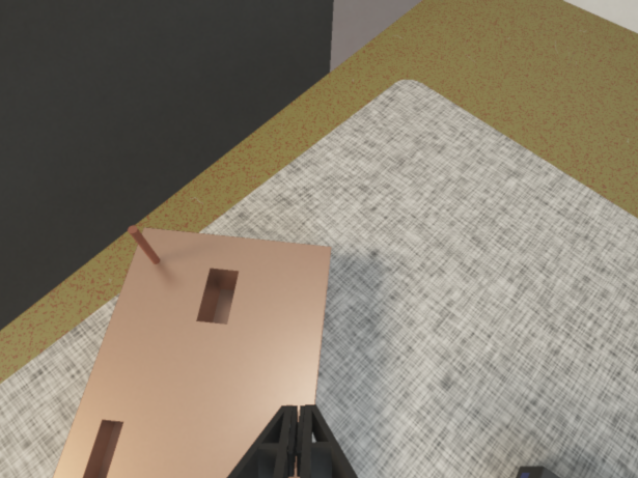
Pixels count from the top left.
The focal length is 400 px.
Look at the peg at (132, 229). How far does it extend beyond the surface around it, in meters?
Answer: 0.033
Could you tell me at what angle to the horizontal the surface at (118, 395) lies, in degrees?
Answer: 0
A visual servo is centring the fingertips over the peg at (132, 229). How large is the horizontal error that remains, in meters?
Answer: 0.115
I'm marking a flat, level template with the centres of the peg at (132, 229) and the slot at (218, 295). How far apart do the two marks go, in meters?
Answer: 0.041
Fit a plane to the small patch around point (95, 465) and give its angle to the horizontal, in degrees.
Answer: 89
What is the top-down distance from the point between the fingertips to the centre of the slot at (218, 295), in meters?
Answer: 0.077
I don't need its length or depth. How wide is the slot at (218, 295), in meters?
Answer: 0.016
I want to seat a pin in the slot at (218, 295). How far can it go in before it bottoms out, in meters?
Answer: 0.030
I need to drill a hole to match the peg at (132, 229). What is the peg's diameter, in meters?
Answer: 0.004
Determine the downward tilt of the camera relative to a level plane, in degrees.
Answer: 61
